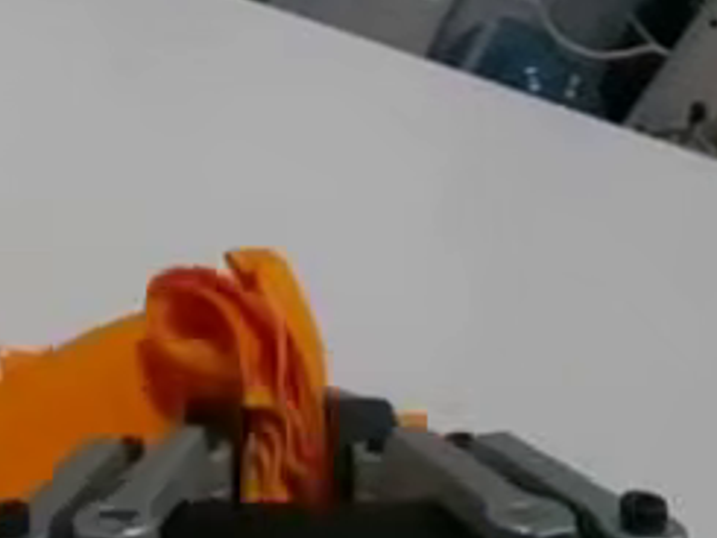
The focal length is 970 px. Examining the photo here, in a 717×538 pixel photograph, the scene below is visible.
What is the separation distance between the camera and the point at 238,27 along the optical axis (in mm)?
560

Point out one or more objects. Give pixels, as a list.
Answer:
- orange cloth (247, 340)

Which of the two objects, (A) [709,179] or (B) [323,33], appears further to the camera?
(A) [709,179]

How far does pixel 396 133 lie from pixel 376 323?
16.1 cm

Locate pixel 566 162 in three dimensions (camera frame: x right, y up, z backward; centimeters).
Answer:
(12.4, 6.6, -60.2)

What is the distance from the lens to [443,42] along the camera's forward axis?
1857 millimetres

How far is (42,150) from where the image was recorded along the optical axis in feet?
1.350

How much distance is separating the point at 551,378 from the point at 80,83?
0.260m

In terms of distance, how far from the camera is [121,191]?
1.353ft

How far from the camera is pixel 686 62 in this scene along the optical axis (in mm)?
2144

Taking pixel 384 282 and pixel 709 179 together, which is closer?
pixel 384 282

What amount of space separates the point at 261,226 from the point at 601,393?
169mm

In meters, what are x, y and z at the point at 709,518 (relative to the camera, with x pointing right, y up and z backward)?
(0.141, -0.101, -0.423)

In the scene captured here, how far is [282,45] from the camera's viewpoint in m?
0.567

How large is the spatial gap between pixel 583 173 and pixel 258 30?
0.705 ft

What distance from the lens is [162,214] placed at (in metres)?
0.413

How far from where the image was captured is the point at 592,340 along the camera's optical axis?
18.84 inches
